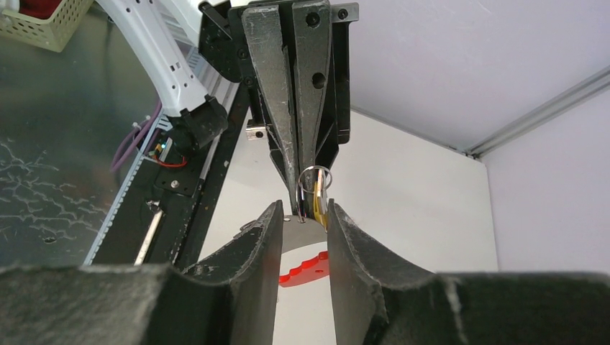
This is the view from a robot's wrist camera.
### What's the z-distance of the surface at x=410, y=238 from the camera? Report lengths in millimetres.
719 mm.

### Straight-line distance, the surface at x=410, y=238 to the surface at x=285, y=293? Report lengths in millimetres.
323 mm.

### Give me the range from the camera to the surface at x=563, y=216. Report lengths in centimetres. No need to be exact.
67 cm.

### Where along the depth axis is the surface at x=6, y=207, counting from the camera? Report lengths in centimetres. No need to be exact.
47 cm.

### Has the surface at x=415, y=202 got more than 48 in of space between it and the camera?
No.

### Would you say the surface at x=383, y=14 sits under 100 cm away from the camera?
Yes.

